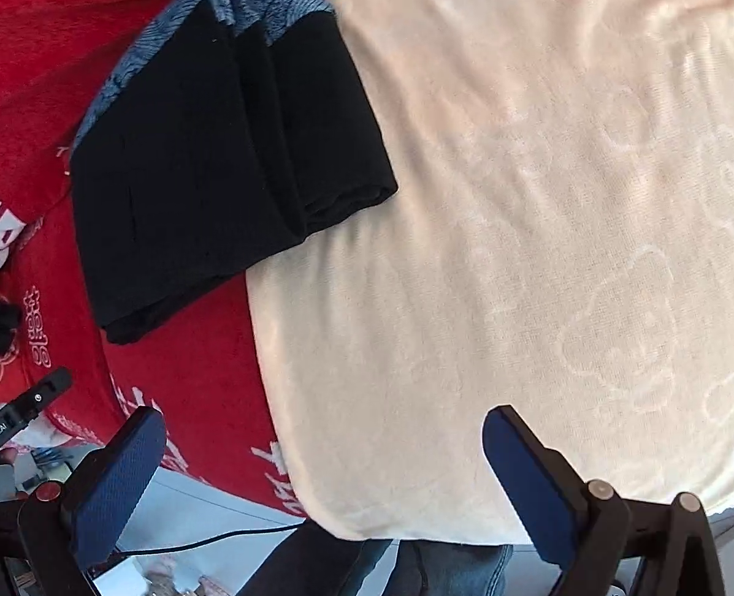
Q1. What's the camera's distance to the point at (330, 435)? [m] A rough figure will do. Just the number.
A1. 0.24

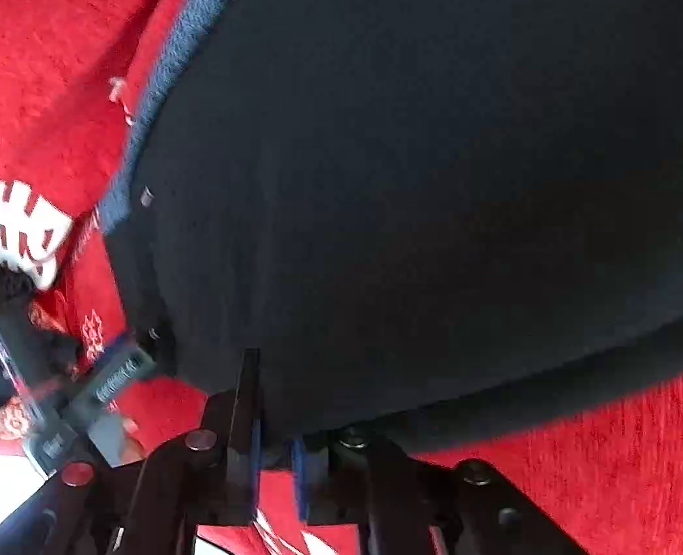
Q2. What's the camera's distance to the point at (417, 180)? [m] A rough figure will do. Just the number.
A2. 0.10

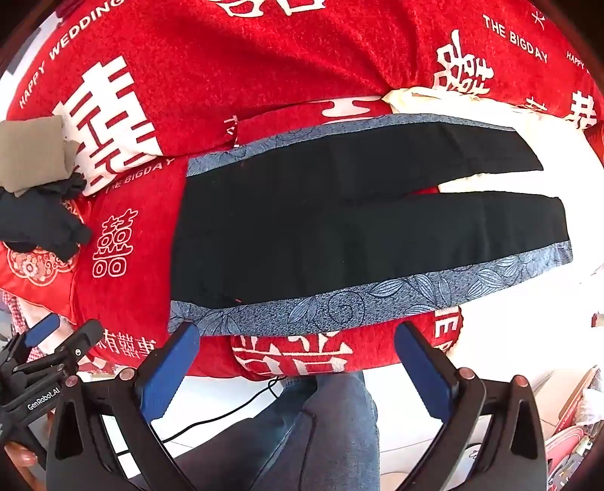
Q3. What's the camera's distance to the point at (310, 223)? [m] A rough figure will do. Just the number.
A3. 0.32

